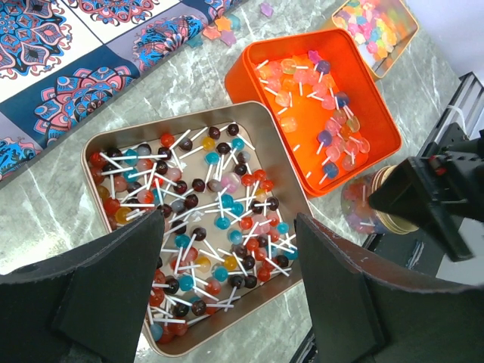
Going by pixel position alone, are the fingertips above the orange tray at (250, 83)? no
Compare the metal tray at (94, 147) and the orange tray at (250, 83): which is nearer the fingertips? metal tray
